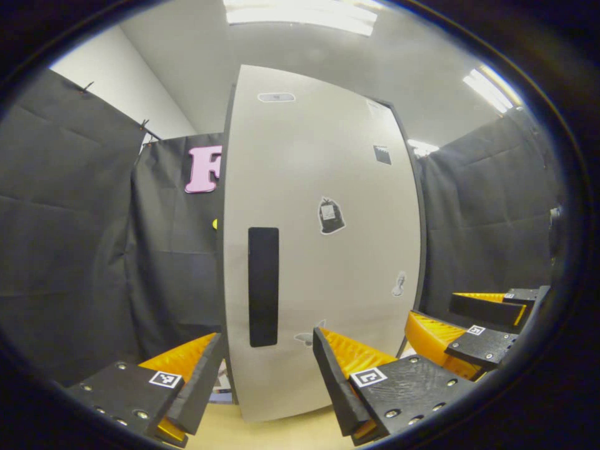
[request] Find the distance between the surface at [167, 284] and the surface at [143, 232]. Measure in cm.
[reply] 32.8 centimetres
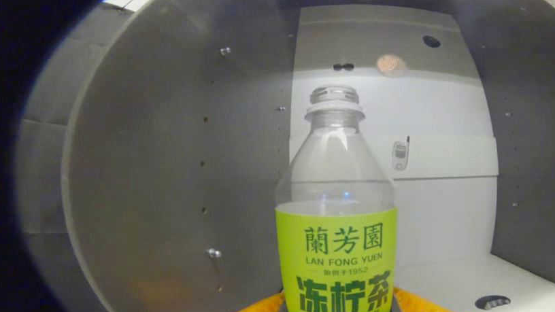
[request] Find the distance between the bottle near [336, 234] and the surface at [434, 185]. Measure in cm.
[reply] 29.7 centimetres
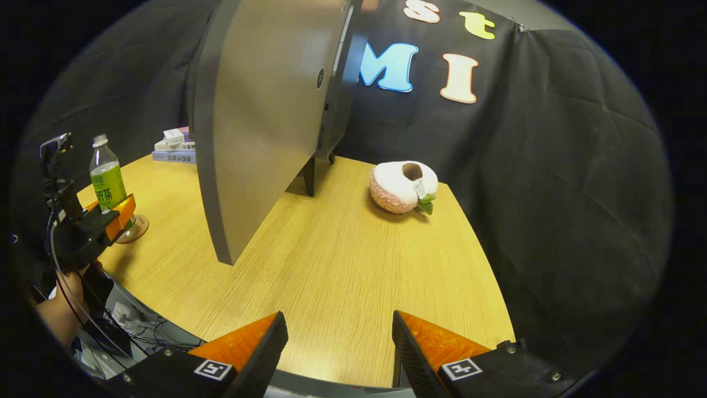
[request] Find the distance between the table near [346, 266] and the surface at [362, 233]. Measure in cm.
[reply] 10.1 centimetres
